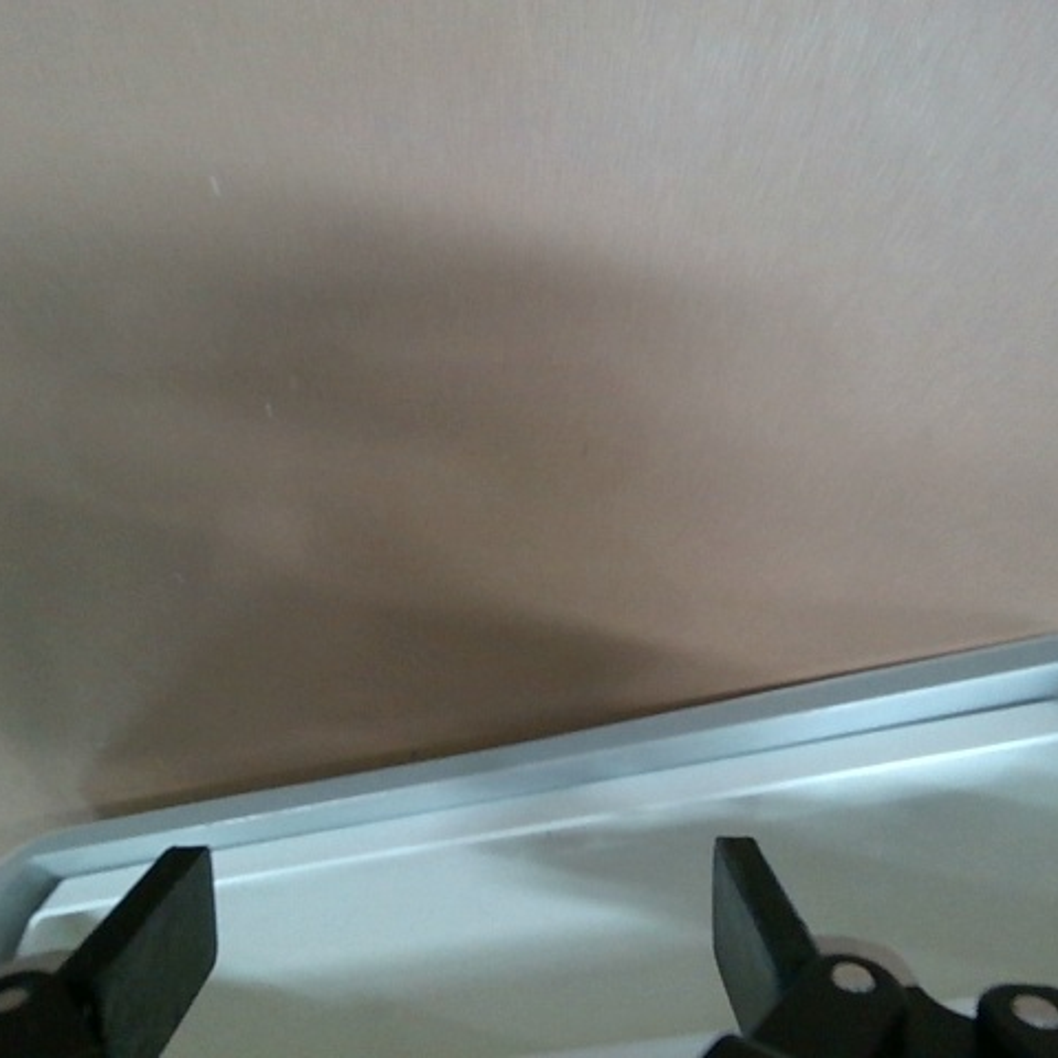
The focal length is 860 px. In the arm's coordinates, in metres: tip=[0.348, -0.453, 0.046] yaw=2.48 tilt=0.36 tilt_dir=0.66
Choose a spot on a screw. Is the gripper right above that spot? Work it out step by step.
Screw: at (1037, 1012)
Where the gripper would land: (498, 709)
Gap right in the picture ~ 0.074 m
Gap up in the picture ~ 0.036 m (measured parallel to the ground, though from here the point appears below the landing spot)
Picture right, in the arm's axes = (cos(yaw), sin(yaw)) = (cos(2.48), sin(2.48)) = (-0.789, 0.614)
Picture up, in the arm's axes = (-sin(yaw), cos(yaw)) = (-0.614, -0.789)
Move = gap right * picture right + gap up * picture up = 0.074 * (-0.789, 0.614) + 0.036 * (-0.614, -0.789) = (-0.080, 0.017) m
Target = tip + move = (0.348, -0.453) + (-0.080, 0.017) = (0.268, -0.436) m
Distance to move = sqrt((-0.080)**2 + 0.017**2) = 0.082 m
Lined up (within 0.02 m)? 0.082 >= 0.02, so no
